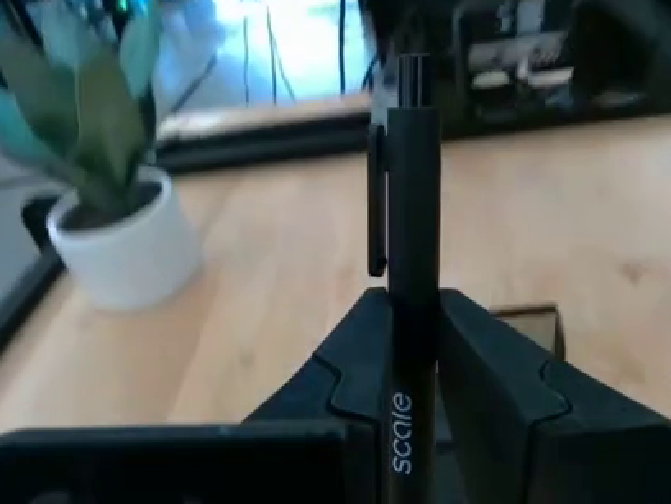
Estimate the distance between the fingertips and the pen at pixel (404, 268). About 1.5 cm
